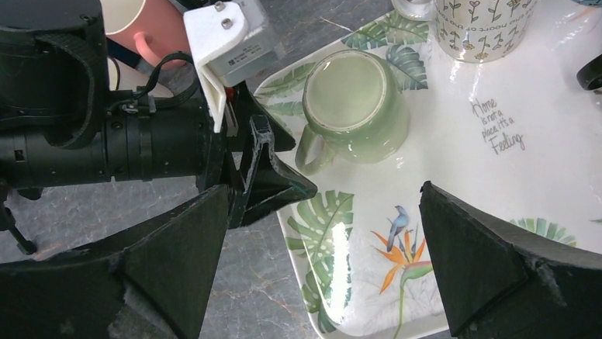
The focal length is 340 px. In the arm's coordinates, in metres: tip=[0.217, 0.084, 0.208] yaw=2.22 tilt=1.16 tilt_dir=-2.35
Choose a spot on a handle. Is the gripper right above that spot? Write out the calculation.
Handle: at (316, 166)
Where the gripper would land: (389, 217)
Error right in the image ~ -0.077 m
Error up in the image ~ 0.057 m
Image right, in the arm's axes = (cos(yaw), sin(yaw)) = (cos(2.22), sin(2.22)) = (-0.605, 0.797)
Image up, in the arm's axes = (-sin(yaw), cos(yaw)) = (-0.797, -0.605)
Move = error right * image right + error up * image up = -0.077 * (-0.605, 0.797) + 0.057 * (-0.797, -0.605) = (0.001, -0.096) m
Target = tip + move = (0.217, 0.084) + (0.001, -0.096) = (0.218, -0.012) m
Distance to move = sqrt(0.001**2 + (-0.096)**2) = 0.096 m
Lined up (within 0.02 m)? 0.096 >= 0.02, so no
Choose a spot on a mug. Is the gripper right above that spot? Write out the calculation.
Mug: at (352, 100)
Where the gripper would land: (389, 217)
Error right in the image ~ -0.012 m
Error up in the image ~ 0.088 m
Image right, in the arm's axes = (cos(yaw), sin(yaw)) = (cos(2.22), sin(2.22)) = (-0.605, 0.797)
Image up, in the arm's axes = (-sin(yaw), cos(yaw)) = (-0.797, -0.605)
Move = error right * image right + error up * image up = -0.012 * (-0.605, 0.797) + 0.088 * (-0.797, -0.605) = (-0.063, -0.063) m
Target = tip + move = (0.217, 0.084) + (-0.063, -0.063) = (0.154, 0.021) m
Distance to move = sqrt((-0.063)**2 + (-0.063)**2) = 0.089 m
Lined up (within 0.02 m)? 0.089 >= 0.02, so no
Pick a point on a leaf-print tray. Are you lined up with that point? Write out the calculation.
Leaf-print tray: at (517, 141)
Where the gripper would land: (389, 217)
Error right in the image ~ 0.121 m
Error up in the image ~ 0.067 m
Image right, in the arm's axes = (cos(yaw), sin(yaw)) = (cos(2.22), sin(2.22)) = (-0.605, 0.797)
Image up, in the arm's axes = (-sin(yaw), cos(yaw)) = (-0.797, -0.605)
Move = error right * image right + error up * image up = 0.121 * (-0.605, 0.797) + 0.067 * (-0.797, -0.605) = (-0.127, 0.056) m
Target = tip + move = (0.217, 0.084) + (-0.127, 0.056) = (0.090, 0.140) m
Distance to move = sqrt((-0.127)**2 + 0.056**2) = 0.139 m
Lined up (within 0.02 m)? 0.139 >= 0.02, so no
